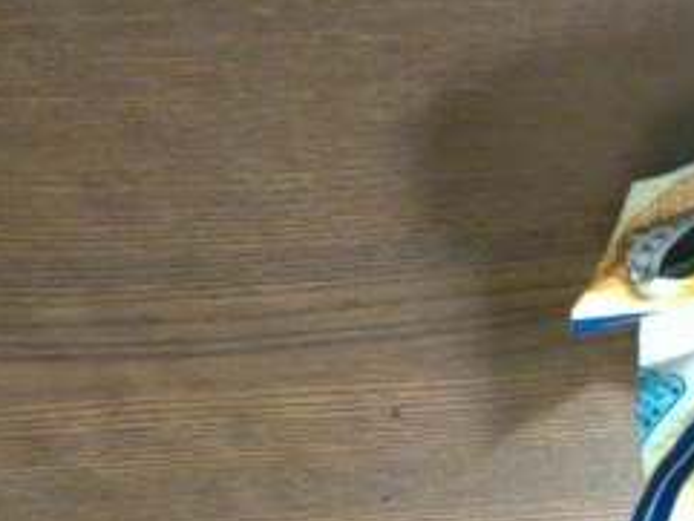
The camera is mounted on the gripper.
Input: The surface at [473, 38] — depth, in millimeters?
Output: 337 millimeters
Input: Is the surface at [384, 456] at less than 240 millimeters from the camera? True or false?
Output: false
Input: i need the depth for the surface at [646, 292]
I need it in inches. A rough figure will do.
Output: 11 inches
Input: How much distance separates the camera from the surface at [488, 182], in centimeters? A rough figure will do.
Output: 34 centimeters
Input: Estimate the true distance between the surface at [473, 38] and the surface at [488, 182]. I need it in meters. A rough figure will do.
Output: 0.05 meters
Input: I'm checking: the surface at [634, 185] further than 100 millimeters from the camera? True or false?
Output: true
